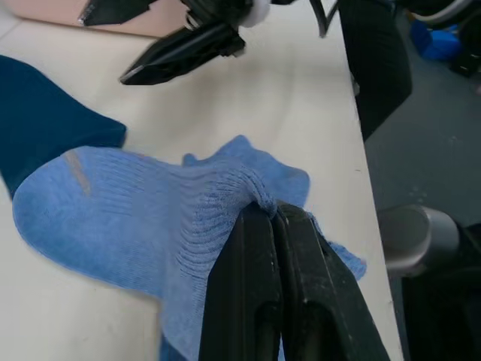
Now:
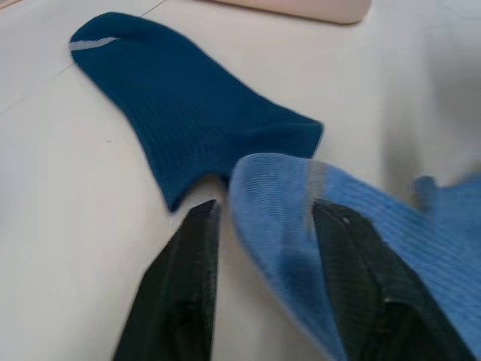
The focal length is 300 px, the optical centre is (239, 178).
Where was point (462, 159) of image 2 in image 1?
[224, 140]
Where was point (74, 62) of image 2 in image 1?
out of view
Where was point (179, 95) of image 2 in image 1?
[22, 120]
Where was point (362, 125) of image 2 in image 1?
[162, 126]
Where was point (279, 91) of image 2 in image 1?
[106, 106]
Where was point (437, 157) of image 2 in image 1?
[207, 141]
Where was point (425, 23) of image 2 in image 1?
hidden
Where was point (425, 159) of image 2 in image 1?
[199, 144]
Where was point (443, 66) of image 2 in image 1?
[236, 70]
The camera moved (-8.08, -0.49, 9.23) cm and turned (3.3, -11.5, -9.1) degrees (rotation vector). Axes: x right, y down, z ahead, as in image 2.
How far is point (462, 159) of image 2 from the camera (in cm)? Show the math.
In image 1: (224, 140)
Lens distortion: small
With the camera's turn undone = (224, 140) rotated by (-3.3, 11.5, 9.1) degrees = (289, 160)
Disparity in x = 289 - 462 = -173 px
Pixels from centre = 289 - 239 = 50 px
Depth = (focal length * move right - pixels from centre * move ahead) / disparity = (300 * (-8.08) - 50 * 9.23) / (-173) = (-2424 - 461.5) / (-173) = -2885.5 / (-173) = 16.7 cm
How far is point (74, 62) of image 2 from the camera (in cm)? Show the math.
In image 1: out of view, so can't triangulate
Depth ~ 21.5 cm
